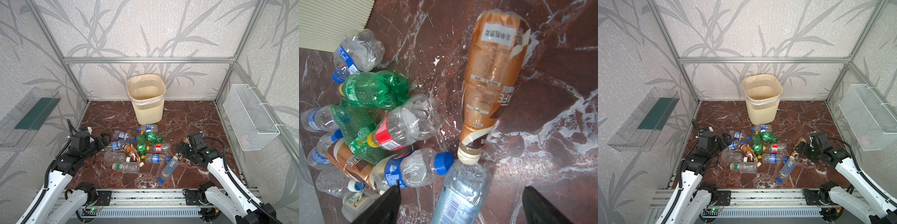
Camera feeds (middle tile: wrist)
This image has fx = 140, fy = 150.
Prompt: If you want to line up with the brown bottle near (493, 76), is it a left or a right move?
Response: right

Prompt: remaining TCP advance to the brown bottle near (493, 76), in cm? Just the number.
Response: 6.9

